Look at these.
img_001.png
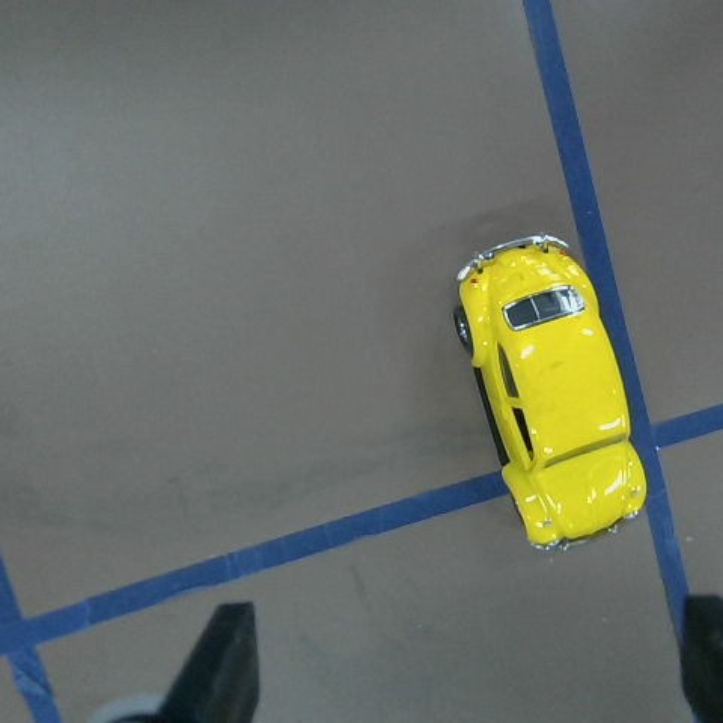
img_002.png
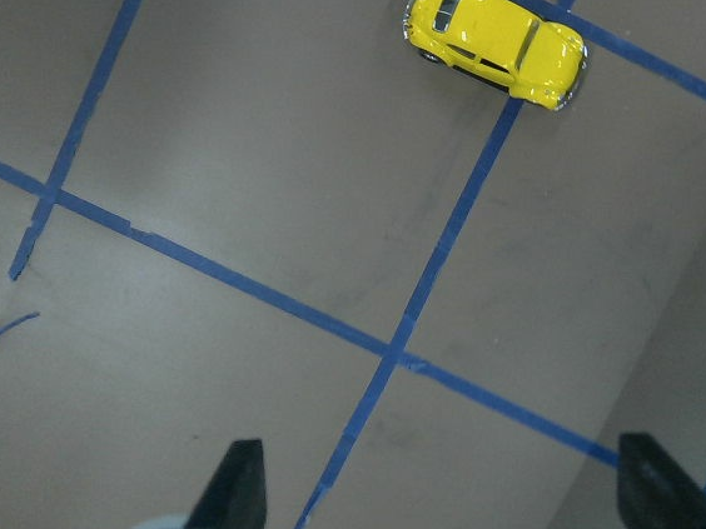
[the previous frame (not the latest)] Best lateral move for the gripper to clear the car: left.
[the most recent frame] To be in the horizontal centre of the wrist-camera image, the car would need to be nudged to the left.
